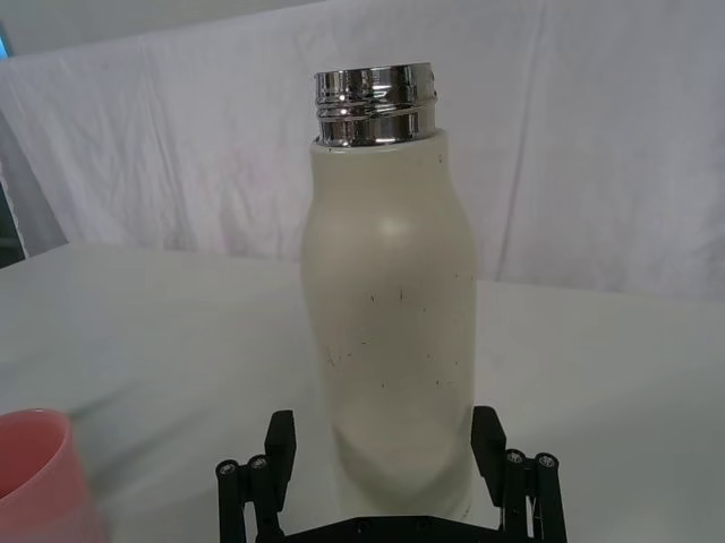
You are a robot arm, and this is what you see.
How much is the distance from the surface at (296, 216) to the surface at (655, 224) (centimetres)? 44.2
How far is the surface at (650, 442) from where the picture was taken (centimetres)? 27.9
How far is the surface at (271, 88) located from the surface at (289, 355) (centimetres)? 36.3
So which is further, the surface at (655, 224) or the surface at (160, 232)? surface at (160, 232)
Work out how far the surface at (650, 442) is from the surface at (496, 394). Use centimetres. 10.1
